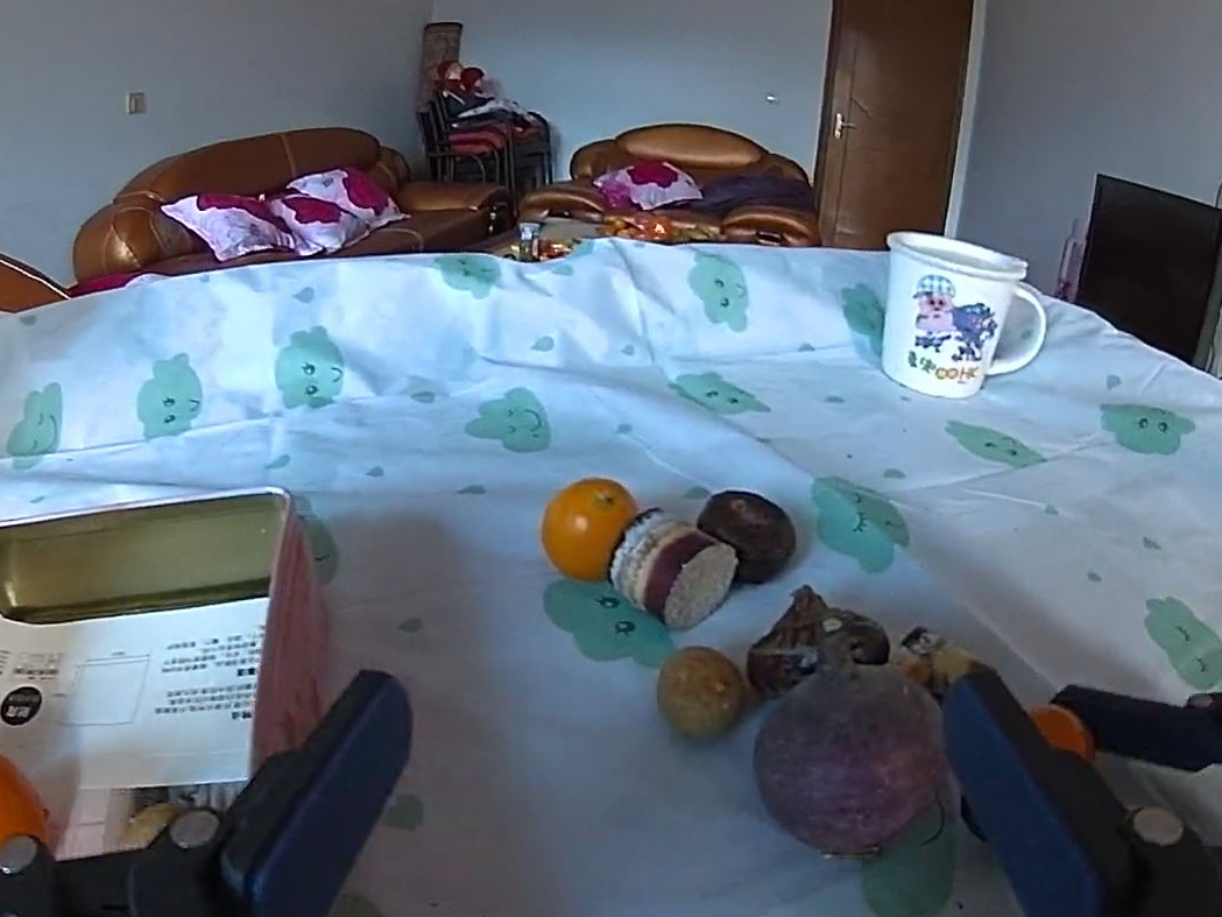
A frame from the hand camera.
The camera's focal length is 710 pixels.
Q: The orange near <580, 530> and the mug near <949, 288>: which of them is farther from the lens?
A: The mug
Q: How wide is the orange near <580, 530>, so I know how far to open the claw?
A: Approximately 2.8cm
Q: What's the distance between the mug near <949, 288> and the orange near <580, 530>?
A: Approximately 30.7cm
